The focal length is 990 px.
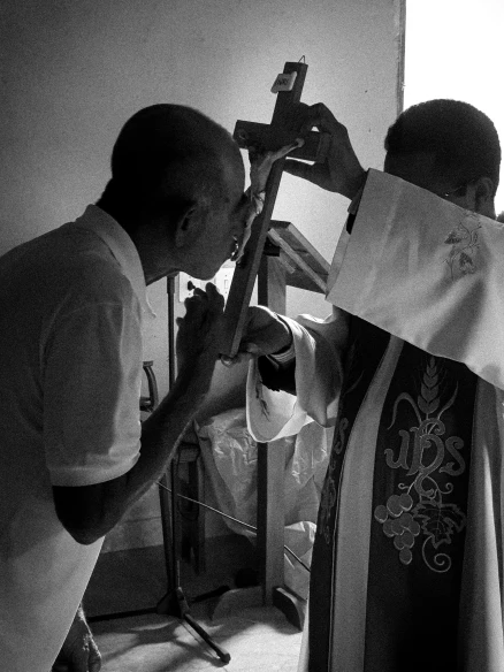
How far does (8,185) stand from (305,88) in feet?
4.82

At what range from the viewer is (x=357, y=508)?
2.13 meters

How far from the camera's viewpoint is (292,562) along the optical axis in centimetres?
411

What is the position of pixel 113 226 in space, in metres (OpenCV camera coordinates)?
(-0.22, -0.17, 1.56)

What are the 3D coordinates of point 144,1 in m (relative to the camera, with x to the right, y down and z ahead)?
(-0.47, -1.46, 4.32)

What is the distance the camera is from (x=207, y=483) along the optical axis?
14.8 ft

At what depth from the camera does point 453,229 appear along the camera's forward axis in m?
1.85

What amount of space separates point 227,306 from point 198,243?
0.30 m

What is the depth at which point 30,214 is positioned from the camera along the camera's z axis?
4.27 m

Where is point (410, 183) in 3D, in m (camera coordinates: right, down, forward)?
(0.31, -0.30, 1.91)

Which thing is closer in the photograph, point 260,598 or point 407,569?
point 407,569

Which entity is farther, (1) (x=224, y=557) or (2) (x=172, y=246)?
(1) (x=224, y=557)

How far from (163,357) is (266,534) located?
102 cm

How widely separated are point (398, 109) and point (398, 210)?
126 inches

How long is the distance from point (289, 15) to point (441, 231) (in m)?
3.04

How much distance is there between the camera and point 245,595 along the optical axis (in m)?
4.00

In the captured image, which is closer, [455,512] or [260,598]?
[455,512]

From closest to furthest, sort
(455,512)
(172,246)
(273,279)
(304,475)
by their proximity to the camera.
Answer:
1. (172,246)
2. (455,512)
3. (273,279)
4. (304,475)

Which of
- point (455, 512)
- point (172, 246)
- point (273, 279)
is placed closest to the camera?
point (172, 246)

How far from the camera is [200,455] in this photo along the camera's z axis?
445 cm

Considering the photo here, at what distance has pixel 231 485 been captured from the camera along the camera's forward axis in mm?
4430

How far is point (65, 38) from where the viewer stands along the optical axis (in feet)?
13.9

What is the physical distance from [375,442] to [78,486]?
0.89 m
